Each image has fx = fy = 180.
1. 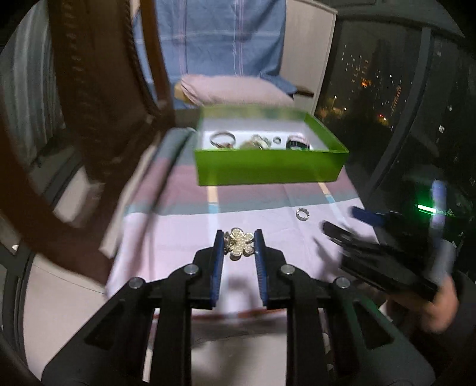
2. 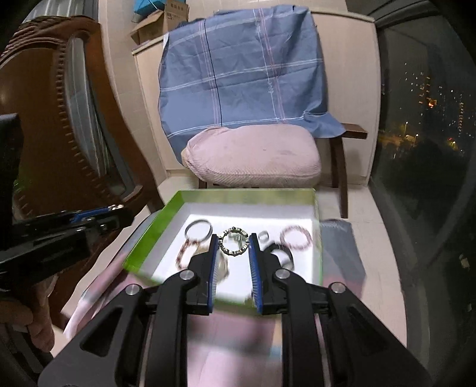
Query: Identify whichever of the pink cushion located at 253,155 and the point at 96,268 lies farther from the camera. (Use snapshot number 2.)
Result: the pink cushion located at 253,155
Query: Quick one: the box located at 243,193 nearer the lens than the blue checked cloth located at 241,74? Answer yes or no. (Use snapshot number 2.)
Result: yes
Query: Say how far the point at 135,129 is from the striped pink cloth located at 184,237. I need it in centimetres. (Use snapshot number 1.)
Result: approx. 18.0 centimetres
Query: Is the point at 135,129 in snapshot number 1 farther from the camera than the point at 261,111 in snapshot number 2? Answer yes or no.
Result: no
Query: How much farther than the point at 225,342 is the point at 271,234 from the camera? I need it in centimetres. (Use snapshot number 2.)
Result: approx. 14.0 centimetres
